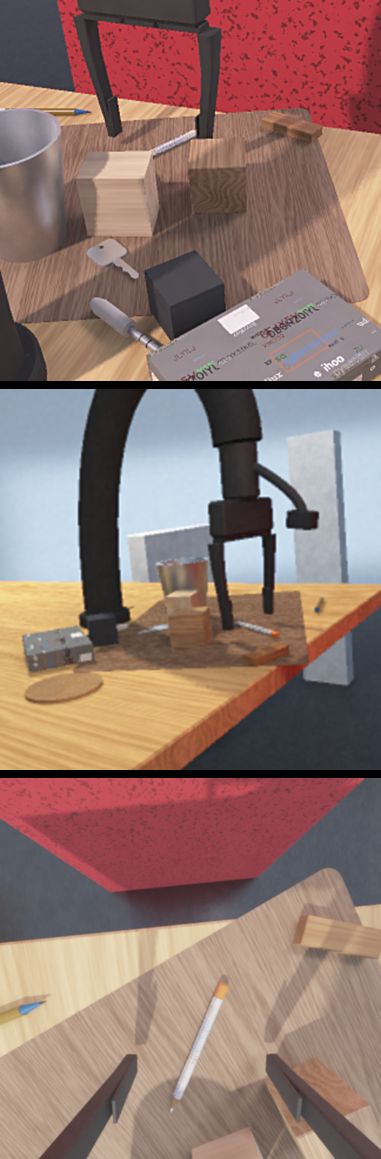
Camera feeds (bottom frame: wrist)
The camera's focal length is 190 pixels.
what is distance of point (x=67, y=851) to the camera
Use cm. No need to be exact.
58 centimeters
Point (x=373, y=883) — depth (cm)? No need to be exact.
105 centimeters
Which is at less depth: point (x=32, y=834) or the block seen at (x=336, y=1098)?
the block seen at (x=336, y=1098)
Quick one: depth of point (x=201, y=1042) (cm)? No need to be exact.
14 centimeters
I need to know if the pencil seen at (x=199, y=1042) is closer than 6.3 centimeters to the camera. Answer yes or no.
no
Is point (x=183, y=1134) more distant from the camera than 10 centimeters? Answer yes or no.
yes
